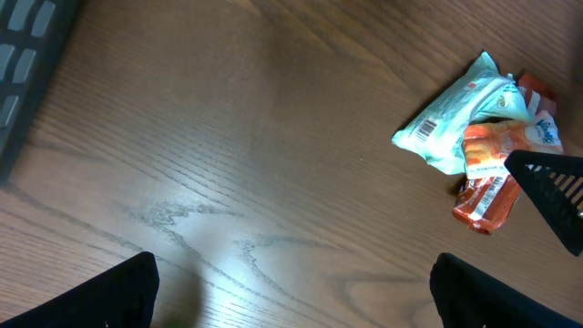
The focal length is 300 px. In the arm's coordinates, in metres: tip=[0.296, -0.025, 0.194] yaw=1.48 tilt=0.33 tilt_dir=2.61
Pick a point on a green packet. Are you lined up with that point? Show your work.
Green packet: at (483, 97)
Where the gripper would land: (262, 167)
Offset right in the image ≈ 0.198 m
Offset up in the image ≈ 0.068 m
Image right, in the arm's axes = (cos(yaw), sin(yaw)) = (cos(1.48), sin(1.48)) = (0.091, 0.996)
Image up, in the arm's axes = (-sin(yaw), cos(yaw)) = (-0.996, 0.091)
Move = offset right · image right + offset up · image up = 0.198 · (0.091, 0.996) + 0.068 · (-0.996, 0.091) = (-0.050, 0.203) m
Target = tip + move = (0.296, -0.025) + (-0.050, 0.203) = (0.246, 0.178) m
Length of the move = √((-0.050)² + 0.203²) = 0.209 m
Lined up (within 0.02 m)? 0.209 ≥ 0.02, so no
